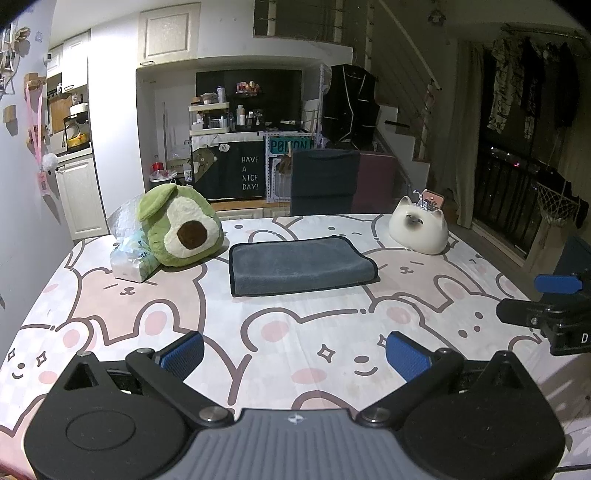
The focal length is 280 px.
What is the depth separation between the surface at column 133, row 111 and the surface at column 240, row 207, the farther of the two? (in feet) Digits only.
2.2

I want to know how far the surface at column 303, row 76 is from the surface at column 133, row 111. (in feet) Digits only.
5.0

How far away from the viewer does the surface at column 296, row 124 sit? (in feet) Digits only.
7.4

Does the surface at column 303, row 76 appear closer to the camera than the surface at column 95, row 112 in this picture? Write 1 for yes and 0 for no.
0

